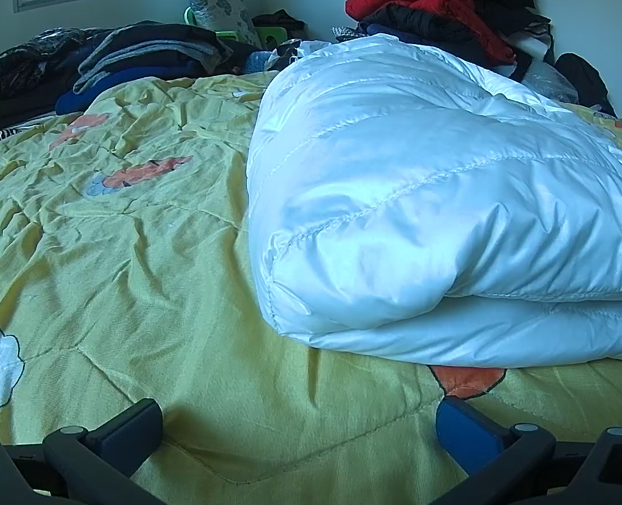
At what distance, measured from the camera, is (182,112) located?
47.1 cm

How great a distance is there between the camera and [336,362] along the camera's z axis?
0.17 m

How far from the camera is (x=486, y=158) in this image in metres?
0.14

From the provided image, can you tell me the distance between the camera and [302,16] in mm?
2446

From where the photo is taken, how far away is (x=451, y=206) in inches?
5.29

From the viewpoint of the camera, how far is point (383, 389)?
0.16 meters

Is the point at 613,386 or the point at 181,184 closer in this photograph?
the point at 613,386

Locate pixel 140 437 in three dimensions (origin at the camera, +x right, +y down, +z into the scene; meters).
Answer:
(-0.051, 0.055, 0.112)

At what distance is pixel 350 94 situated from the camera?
0.20m

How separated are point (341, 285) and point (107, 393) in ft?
0.33

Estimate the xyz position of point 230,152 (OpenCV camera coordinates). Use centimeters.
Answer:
(-7.0, -9.0, 36.7)

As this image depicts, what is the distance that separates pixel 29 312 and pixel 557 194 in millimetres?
243

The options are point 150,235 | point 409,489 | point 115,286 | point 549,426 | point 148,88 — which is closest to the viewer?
point 409,489

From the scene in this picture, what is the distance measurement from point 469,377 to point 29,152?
56.3 cm

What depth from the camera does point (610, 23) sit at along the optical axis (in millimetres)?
1477

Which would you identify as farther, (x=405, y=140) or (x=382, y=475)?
(x=405, y=140)

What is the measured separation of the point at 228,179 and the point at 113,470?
259mm

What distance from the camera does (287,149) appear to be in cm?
19.3

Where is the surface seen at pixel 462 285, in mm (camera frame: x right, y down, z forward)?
(51, 10, 136)

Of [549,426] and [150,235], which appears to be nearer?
[549,426]

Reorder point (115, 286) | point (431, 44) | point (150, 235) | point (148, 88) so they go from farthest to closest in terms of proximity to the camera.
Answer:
point (431, 44), point (148, 88), point (150, 235), point (115, 286)

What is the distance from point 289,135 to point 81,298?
134mm

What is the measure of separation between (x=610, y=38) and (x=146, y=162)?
223.9 centimetres
